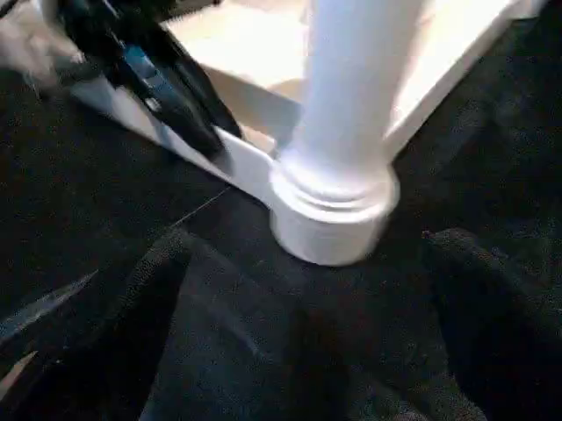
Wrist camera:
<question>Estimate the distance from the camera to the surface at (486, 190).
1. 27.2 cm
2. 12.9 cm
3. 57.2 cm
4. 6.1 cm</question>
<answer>1</answer>
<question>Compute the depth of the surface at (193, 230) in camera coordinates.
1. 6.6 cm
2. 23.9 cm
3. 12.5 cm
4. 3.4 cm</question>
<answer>2</answer>
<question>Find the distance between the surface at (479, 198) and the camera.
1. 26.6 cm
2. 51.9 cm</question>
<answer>1</answer>
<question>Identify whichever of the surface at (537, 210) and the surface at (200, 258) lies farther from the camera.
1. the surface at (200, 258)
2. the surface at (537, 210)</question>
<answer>2</answer>
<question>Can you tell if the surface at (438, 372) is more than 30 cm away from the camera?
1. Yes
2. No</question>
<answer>2</answer>
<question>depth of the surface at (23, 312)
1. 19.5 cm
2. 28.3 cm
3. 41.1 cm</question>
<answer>1</answer>
